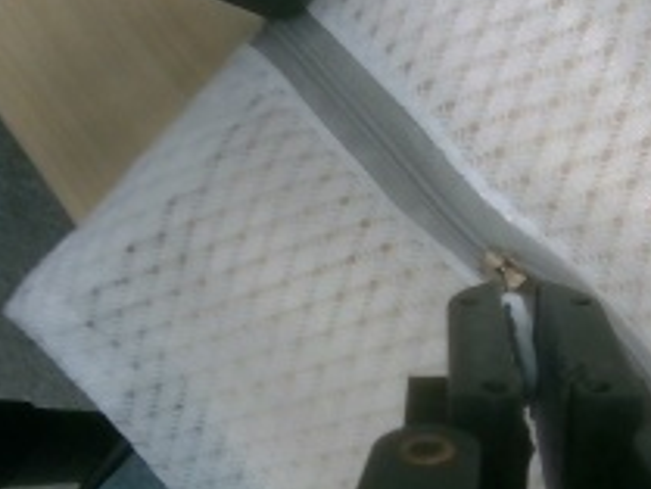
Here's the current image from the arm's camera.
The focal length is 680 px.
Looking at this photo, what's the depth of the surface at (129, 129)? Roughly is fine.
19 cm
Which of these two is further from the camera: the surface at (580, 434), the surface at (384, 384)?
the surface at (384, 384)
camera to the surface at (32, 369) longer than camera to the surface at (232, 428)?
yes
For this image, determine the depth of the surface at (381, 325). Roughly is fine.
14 cm
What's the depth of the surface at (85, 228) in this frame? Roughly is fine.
17 cm
